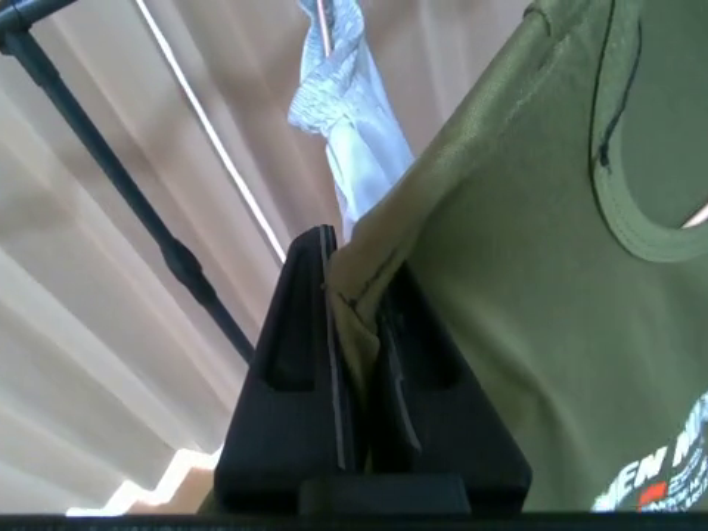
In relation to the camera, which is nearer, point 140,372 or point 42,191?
point 42,191

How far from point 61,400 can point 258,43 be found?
811mm

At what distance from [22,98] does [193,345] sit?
57.8cm

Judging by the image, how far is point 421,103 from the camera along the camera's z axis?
886mm

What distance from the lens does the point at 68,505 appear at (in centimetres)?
116.1

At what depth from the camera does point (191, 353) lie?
1.018 meters

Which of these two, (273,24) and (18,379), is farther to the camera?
(18,379)

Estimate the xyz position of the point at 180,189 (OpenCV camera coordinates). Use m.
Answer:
(-0.295, -0.129, 0.788)

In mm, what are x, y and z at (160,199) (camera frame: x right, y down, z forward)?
(-328, -111, 781)

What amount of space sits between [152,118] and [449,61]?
510mm

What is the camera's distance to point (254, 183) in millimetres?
825

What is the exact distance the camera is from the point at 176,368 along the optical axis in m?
1.025

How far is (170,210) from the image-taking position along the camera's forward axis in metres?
0.800

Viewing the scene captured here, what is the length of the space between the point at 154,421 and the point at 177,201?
59.4cm

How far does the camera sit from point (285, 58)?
28.50 inches

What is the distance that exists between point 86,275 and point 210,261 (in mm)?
219

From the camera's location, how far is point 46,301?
0.802 meters

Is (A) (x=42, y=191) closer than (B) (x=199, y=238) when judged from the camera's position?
Yes

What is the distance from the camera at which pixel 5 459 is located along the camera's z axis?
0.985 m

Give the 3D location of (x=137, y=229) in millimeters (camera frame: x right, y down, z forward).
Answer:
(-374, -63, 796)

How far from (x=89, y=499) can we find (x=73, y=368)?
50.7 cm
